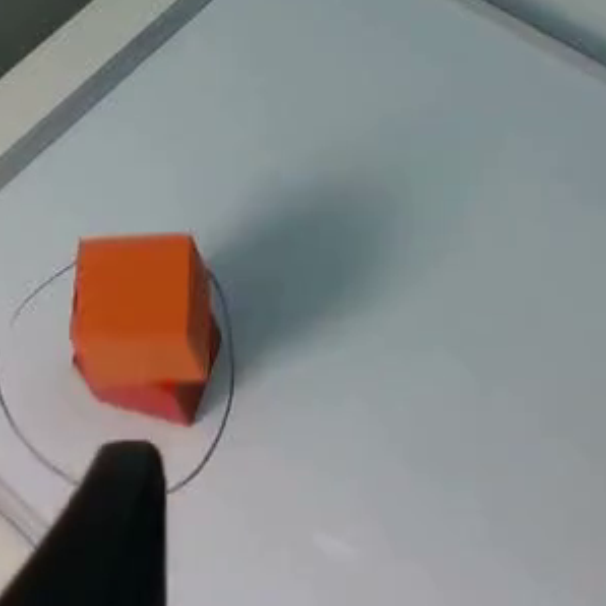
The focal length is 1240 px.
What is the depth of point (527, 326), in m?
0.59
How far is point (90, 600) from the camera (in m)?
0.08
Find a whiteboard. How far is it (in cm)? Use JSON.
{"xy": [537, 389], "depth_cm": 57.1}
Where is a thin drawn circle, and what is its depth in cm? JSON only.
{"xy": [226, 322], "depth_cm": 61.5}
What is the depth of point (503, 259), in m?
0.61
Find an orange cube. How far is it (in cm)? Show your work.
Pixel: (141, 308)
Endpoints: (136, 236), (145, 384)
Apparent size = √((145 − 136)² + (384 − 236)²) = 148 px
Actual size ≈ 6.6 cm
Distance from the camera = focal length × actual size / apparent size = 1240 × 6.6 / 148 = 55.3 cm
